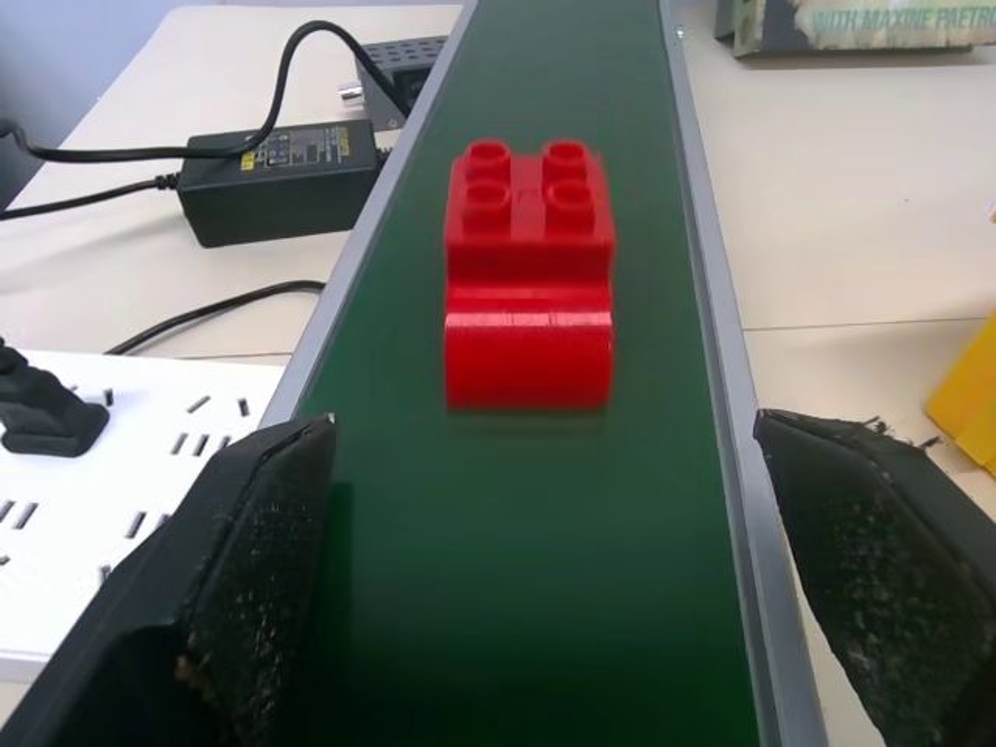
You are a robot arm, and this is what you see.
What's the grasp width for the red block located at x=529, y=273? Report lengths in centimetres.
Looks like 3.2 centimetres.
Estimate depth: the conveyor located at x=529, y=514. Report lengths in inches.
About 4.2 inches from the camera.
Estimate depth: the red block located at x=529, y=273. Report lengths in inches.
Roughly 4.7 inches from the viewpoint.
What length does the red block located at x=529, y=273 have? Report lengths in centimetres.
My estimate is 5.4 centimetres.
